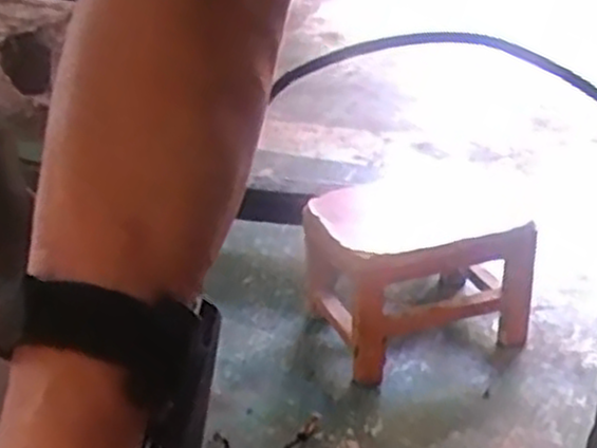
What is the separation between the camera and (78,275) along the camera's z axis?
26.1 cm

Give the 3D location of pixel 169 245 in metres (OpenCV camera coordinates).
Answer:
(-0.042, 0.007, 0.268)

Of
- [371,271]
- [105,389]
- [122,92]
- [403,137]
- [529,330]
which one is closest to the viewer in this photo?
[105,389]

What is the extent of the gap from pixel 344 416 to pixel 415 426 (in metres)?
0.10

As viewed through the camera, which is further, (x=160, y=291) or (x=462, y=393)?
(x=462, y=393)

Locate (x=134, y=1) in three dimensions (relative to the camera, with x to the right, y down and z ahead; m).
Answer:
(-0.057, -0.077, 0.286)

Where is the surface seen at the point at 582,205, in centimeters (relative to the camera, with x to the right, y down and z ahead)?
(67.7, -4.4, 201.7)

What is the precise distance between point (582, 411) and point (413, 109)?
0.95 m

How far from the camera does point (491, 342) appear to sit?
1.38 metres

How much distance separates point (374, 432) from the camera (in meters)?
1.22

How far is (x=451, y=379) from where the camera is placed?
1.31m

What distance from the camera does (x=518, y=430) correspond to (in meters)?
1.21

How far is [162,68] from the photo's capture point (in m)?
0.28

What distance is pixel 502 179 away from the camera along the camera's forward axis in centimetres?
203.4

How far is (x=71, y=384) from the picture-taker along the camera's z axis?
0.25m

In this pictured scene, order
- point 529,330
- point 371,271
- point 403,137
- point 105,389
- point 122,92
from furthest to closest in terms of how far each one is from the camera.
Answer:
point 403,137
point 529,330
point 371,271
point 122,92
point 105,389

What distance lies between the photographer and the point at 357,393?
4.213 feet

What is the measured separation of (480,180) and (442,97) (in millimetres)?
219

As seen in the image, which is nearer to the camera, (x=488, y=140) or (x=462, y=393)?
(x=462, y=393)

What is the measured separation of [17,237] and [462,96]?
109.8 centimetres

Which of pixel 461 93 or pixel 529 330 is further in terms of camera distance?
pixel 461 93

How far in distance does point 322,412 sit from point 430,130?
95.9 centimetres

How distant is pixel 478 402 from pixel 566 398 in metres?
0.13
